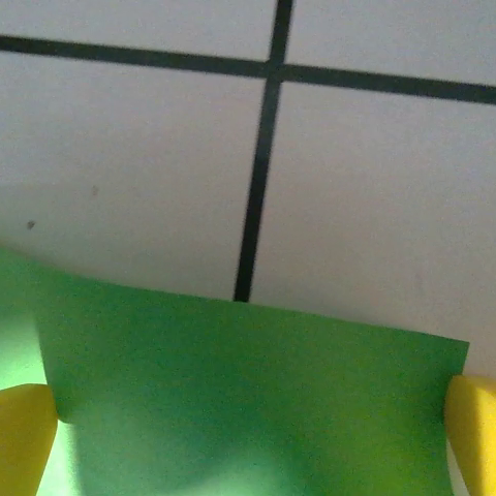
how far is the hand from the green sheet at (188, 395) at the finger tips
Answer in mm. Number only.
15
